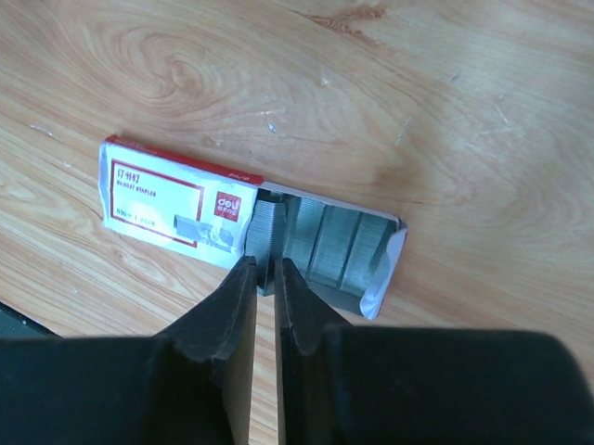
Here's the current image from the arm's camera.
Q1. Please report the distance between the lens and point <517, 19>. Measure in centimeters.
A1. 12 cm.

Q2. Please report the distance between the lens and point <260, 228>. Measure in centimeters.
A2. 15 cm.

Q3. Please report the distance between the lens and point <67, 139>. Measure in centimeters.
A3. 17 cm.

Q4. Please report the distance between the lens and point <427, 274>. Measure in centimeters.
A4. 15 cm.

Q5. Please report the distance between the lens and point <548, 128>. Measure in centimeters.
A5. 13 cm.

